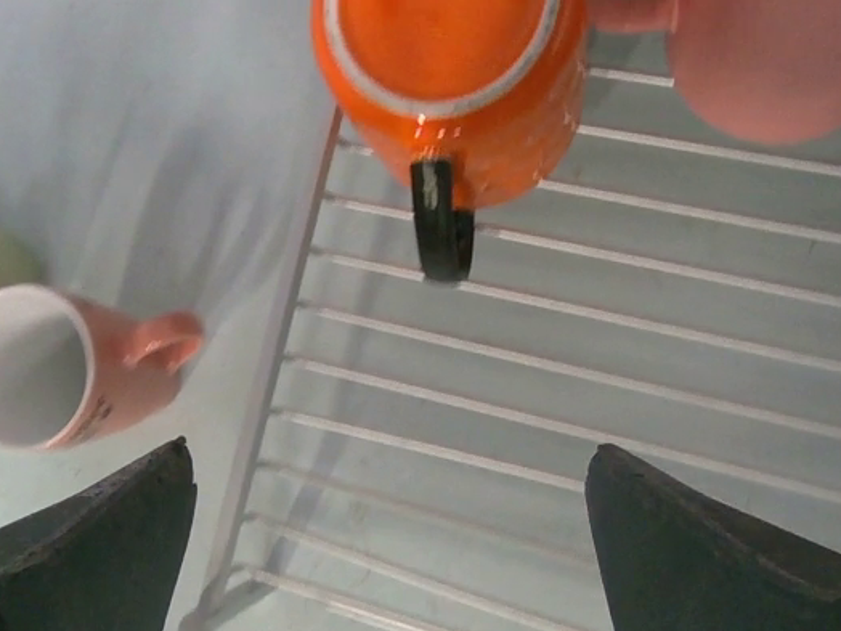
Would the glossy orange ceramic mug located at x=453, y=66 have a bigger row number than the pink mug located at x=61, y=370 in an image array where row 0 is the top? no
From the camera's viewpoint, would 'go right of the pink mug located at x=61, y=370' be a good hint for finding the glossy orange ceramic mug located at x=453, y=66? yes
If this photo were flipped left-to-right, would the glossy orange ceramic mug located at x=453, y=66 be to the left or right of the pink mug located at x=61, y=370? left
